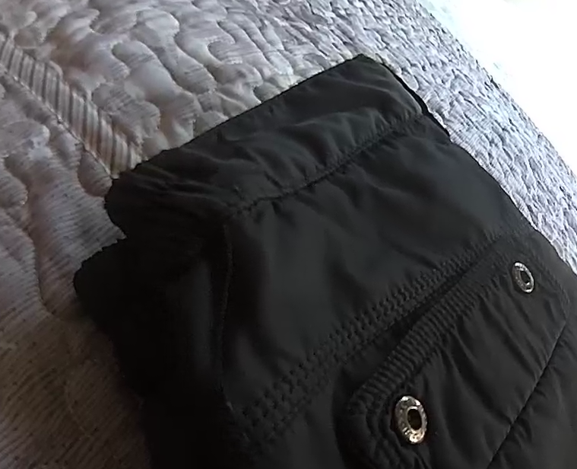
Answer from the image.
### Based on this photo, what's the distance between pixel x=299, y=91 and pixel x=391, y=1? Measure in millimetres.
Estimated: 461 millimetres.

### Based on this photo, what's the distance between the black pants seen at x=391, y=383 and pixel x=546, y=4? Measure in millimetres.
Estimated: 2098 millimetres.

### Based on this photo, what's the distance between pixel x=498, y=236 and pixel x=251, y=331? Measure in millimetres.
Estimated: 115 millimetres.

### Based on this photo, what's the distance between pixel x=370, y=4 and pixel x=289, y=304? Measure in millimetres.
Estimated: 463 millimetres.

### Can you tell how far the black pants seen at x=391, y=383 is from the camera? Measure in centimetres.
It's 10.5 centimetres away.

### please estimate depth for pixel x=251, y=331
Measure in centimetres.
That's 9.0 centimetres.

